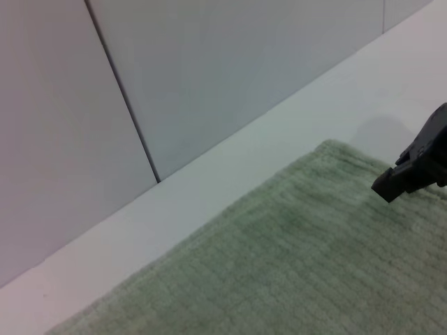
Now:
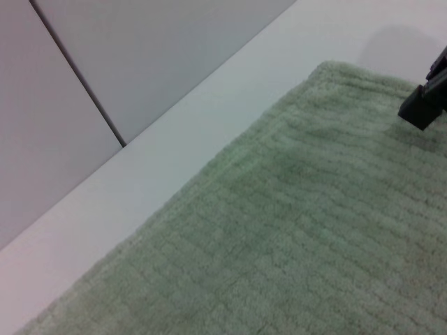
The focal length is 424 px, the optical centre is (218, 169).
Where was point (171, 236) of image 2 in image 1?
[193, 262]
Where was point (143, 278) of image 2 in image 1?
[169, 291]
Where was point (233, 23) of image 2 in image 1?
[260, 95]
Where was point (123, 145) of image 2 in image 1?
[158, 181]
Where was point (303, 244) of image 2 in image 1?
[294, 281]
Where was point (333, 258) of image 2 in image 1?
[315, 295]
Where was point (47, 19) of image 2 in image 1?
[123, 84]
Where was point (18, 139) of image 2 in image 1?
[84, 170]
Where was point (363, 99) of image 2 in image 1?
[355, 174]
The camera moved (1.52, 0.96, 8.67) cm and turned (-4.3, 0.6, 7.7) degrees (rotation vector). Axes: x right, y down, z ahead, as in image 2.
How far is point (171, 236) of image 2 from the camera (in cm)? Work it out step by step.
Match in image 1: (193, 262)
Lens distortion: small
With the camera's turn undone = (193, 262) rotated by (4.3, -0.6, -7.7) degrees = (199, 232)
Parallax in x = 199 - 171 = 28 px
Pixels from centre = 199 - 218 = -19 px
Depth = (focal length × move right - pixels from centre × move ahead) / parallax = (424 × 1.52 - (-19) × 8.67) / 28 = (644.48 - (-164.73)) / 28 = 809.21 / 28 = 28.9 cm
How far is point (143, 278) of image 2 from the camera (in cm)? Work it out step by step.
Match in image 1: (169, 291)
Lens distortion: small
With the camera's turn undone = (169, 291) rotated by (4.3, -0.6, -7.7) degrees = (180, 263)
Parallax in x = 180 - 143 = 37 px
Pixels from centre = 180 - 218 = -38 px
Depth = (focal length × move right - pixels from centre × move ahead) / parallax = (424 × 1.52 - (-38) × 8.67) / 37 = (644.48 - (-329.46)) / 37 = 973.94 / 37 = 26.3 cm
